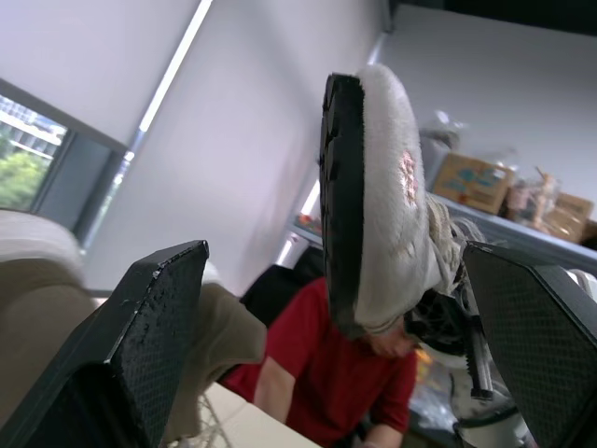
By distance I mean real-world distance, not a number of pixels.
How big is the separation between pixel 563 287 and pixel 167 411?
0.271 ft

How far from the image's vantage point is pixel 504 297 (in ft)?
0.276

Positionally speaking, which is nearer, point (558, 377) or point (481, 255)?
point (558, 377)

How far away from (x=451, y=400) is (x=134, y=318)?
1.043ft

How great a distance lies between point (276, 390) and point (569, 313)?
942mm

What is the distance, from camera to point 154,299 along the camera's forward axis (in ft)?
0.231

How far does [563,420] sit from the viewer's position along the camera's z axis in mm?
64

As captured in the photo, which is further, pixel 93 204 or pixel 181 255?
pixel 93 204

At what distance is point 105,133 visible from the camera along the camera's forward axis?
960 millimetres

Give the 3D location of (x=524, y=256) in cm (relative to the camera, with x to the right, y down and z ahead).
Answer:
(5.0, 0.7, 8.3)

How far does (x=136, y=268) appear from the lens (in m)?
0.076

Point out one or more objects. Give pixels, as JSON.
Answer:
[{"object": "shoe", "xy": [378, 196]}, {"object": "red shirt", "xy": [326, 374]}]

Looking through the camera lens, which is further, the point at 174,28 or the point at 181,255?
the point at 174,28

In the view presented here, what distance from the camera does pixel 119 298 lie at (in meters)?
0.067

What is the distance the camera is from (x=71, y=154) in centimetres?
93.9

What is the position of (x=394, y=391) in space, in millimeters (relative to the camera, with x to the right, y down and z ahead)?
(265, 484, 1051)

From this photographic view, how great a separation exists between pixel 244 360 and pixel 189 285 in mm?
183

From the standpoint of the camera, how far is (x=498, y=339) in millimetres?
87
